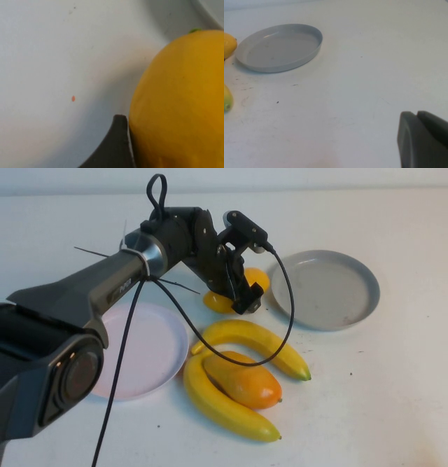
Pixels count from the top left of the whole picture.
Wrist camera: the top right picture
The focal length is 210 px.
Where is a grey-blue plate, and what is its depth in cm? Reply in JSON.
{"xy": [278, 47], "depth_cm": 46.0}
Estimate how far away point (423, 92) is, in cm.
33.7
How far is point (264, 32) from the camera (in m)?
0.49
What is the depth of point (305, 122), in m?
0.30
